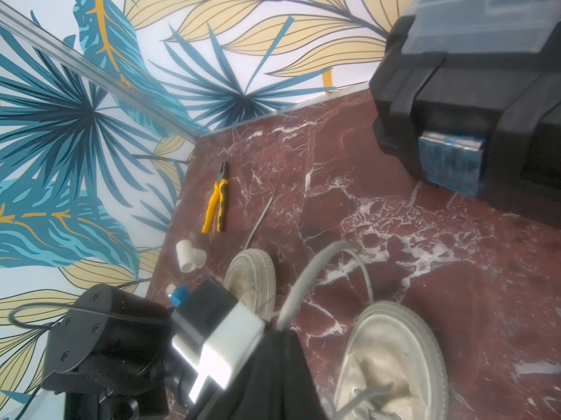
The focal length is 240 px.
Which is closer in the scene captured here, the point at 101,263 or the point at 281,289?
the point at 281,289

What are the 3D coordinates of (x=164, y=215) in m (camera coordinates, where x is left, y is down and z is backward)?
(0.374, 0.016, -0.761)

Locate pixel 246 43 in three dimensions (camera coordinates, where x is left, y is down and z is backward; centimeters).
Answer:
(6.3, -28.7, -43.2)

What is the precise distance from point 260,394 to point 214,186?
1.816ft

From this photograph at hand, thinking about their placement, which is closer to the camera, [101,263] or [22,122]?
[22,122]

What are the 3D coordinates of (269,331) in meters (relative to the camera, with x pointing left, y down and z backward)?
(0.004, 0.044, -0.092)

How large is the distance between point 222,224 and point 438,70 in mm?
459

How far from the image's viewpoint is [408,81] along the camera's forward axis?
7.03 inches

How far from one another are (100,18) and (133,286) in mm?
619

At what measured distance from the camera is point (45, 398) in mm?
208

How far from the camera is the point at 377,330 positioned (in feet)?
0.823

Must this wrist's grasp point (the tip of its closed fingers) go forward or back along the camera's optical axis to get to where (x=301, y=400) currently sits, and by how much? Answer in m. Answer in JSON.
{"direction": "back", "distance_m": 0.034}

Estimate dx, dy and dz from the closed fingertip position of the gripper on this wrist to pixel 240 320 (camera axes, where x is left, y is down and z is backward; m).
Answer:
(0.022, 0.008, -0.037)

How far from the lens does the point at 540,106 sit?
130mm

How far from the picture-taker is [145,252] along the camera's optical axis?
71.9 cm

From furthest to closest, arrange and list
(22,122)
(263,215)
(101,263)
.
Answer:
(101,263) → (22,122) → (263,215)

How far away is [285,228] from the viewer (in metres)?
0.433

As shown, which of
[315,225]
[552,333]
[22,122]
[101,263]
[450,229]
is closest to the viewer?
[552,333]

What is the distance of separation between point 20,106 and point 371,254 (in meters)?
0.766

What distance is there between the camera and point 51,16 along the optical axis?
47.6 cm

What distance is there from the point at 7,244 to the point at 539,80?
0.824 meters

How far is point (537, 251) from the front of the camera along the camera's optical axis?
23.4cm

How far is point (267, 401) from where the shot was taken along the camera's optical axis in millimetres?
62

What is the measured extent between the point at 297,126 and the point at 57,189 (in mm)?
586

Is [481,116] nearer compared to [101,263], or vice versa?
[481,116]

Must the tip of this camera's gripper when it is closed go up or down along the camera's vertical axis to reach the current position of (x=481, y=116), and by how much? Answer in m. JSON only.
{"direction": "up", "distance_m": 0.107}

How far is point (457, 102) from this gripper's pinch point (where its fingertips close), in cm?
17.8
